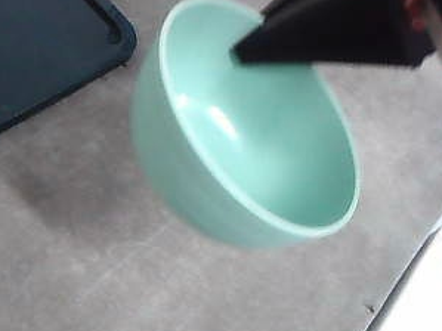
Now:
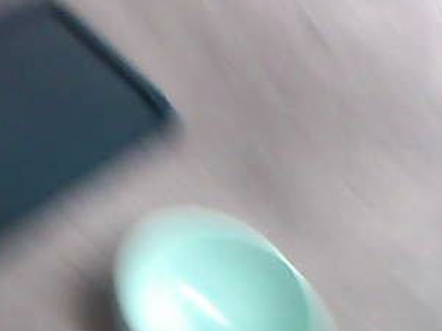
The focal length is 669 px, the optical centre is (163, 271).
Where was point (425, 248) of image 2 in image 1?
[380, 190]
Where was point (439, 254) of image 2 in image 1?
[394, 197]
